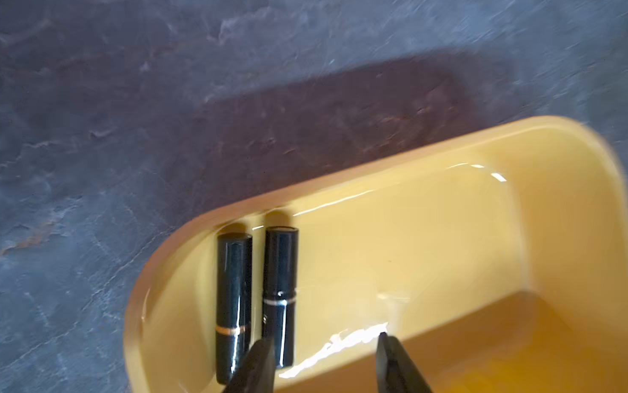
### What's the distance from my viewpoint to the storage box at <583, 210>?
16 centimetres

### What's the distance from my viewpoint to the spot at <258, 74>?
18 centimetres

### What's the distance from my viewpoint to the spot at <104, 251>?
18 centimetres

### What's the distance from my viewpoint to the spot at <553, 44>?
20 centimetres

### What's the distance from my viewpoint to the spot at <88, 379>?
18 centimetres

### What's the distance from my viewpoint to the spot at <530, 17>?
20 centimetres

